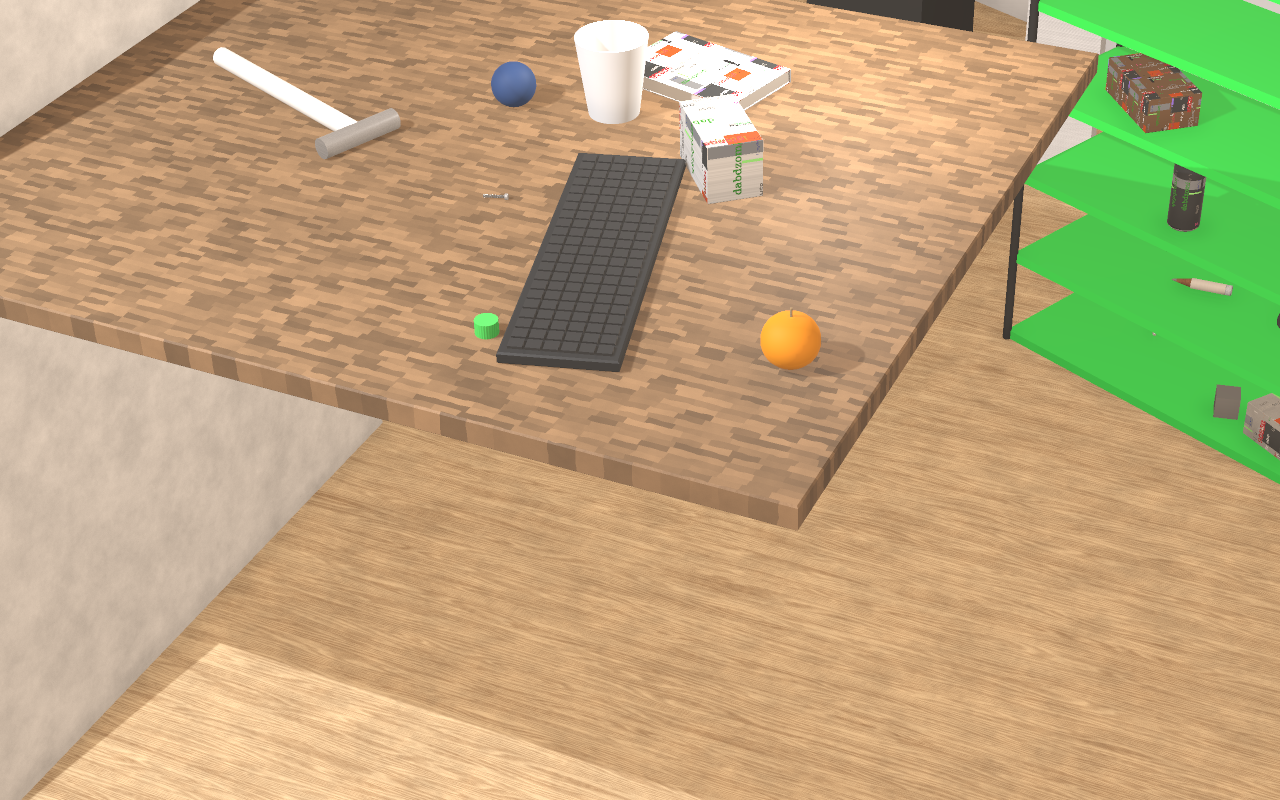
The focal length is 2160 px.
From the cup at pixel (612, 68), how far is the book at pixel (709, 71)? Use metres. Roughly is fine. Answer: 0.2 m
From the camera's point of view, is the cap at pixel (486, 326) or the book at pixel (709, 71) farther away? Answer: The book
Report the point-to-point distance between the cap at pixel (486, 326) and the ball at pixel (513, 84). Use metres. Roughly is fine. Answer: 0.5 m
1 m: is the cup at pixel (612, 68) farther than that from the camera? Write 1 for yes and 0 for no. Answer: 1
